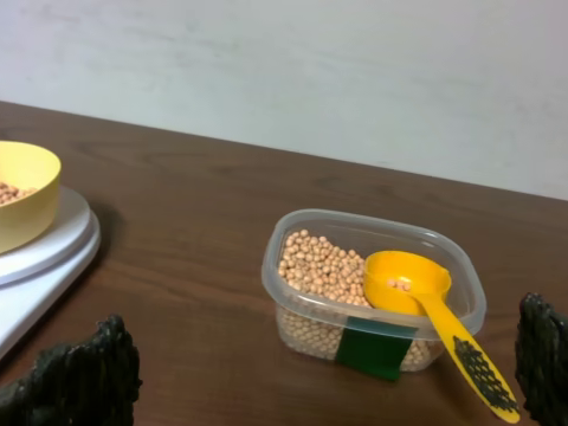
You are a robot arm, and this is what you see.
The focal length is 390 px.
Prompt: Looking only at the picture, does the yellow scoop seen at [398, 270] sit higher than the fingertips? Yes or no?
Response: Yes

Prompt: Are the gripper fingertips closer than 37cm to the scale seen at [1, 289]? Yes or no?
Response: Yes

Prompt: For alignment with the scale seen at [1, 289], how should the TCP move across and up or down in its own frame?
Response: Left 22.1cm, down 9.0cm

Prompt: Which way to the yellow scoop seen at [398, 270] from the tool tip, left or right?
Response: Right

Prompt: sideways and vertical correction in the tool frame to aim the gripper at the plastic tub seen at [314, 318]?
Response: Left 0.1cm, down 9.1cm

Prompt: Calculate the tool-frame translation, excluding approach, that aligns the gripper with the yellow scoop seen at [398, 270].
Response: Right 6.6cm, down 10.2cm

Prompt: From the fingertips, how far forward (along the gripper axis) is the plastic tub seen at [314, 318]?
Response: Approximately 12.1cm

